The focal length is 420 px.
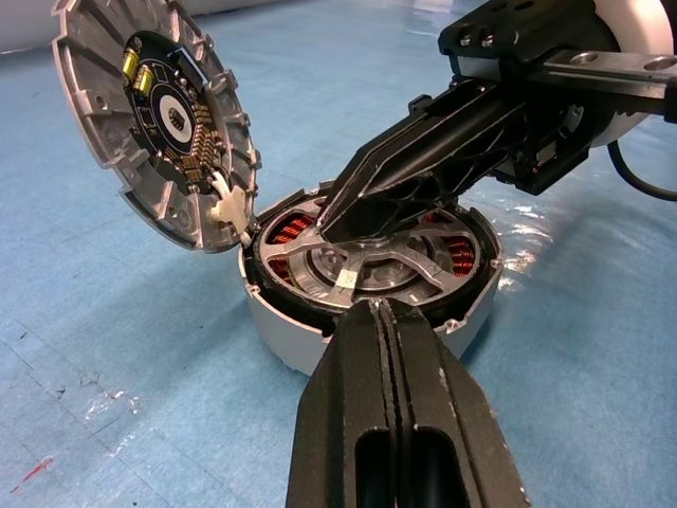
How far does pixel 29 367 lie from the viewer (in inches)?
5.87

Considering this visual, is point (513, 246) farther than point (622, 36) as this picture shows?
Yes

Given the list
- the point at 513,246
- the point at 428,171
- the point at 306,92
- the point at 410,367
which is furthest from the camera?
the point at 306,92

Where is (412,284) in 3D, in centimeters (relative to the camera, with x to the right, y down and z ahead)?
(2.4, 1.0, 14.0)

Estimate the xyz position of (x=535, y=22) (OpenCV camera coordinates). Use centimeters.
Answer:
(5.7, -6.8, 12.1)

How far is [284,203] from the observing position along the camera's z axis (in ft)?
0.573

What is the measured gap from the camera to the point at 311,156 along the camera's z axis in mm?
277

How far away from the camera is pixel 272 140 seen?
0.950ft

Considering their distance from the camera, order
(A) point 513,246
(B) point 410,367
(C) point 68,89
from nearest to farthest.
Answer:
(B) point 410,367
(C) point 68,89
(A) point 513,246

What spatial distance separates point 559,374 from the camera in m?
0.152

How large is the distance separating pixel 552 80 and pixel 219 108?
11.5 centimetres

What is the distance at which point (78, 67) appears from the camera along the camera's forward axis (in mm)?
97

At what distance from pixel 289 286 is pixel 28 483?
0.095 metres

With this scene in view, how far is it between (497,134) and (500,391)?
0.285 ft

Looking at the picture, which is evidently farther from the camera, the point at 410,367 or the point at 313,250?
the point at 313,250

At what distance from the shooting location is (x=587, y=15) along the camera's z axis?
0.420ft

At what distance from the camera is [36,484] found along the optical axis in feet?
0.393

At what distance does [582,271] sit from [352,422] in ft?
0.582

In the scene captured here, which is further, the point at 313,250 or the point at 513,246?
the point at 513,246

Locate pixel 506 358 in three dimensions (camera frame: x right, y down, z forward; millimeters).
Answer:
(63, 39, 157)

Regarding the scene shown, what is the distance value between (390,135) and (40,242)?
180mm

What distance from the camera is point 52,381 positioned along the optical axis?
0.145 m

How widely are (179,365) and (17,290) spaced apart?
3.38 inches
